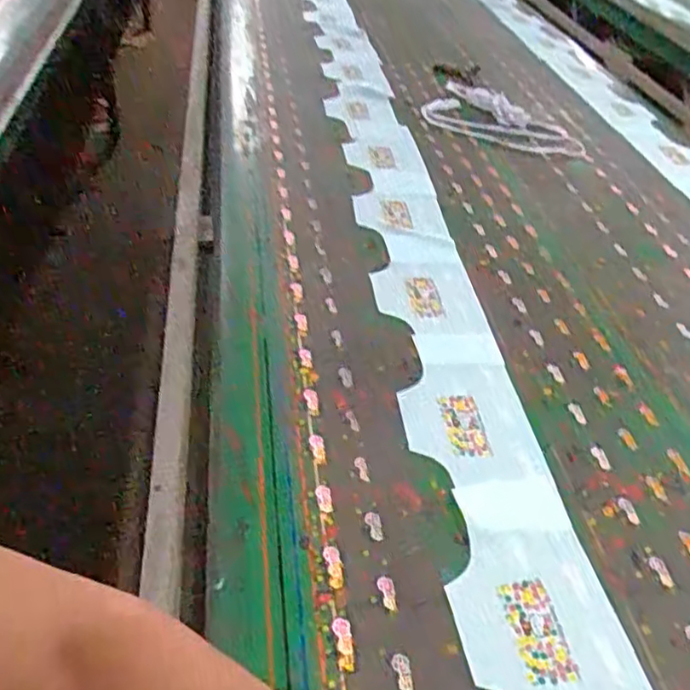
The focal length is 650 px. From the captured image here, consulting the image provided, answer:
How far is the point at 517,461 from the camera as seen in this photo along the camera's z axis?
802 millimetres

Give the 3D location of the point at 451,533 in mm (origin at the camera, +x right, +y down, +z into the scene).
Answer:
(117, 207, 711)

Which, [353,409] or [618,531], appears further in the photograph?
[353,409]

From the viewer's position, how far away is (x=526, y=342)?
0.979 metres

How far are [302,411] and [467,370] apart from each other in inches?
9.76

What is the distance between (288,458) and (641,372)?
0.539 metres

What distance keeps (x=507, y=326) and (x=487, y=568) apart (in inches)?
16.81

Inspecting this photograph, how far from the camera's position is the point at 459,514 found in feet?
2.405

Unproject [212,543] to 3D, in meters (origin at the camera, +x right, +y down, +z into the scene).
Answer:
(-0.140, 0.211, 0.684)

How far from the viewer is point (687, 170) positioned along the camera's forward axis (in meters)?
1.471

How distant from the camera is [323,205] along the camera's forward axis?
4.111 feet

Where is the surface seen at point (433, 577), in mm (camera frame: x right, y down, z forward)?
(91, 240, 667)

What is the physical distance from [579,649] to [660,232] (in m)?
0.906

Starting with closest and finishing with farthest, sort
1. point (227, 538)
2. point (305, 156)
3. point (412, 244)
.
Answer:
point (227, 538) → point (412, 244) → point (305, 156)

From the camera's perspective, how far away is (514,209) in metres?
1.322

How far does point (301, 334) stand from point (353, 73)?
38.31 inches

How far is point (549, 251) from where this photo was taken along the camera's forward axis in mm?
1200

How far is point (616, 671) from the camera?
617mm

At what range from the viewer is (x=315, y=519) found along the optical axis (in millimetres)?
710

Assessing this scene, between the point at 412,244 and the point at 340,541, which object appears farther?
the point at 412,244

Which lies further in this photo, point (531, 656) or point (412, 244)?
point (412, 244)

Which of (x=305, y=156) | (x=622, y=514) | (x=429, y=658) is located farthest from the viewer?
(x=305, y=156)

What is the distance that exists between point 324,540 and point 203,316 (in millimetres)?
561
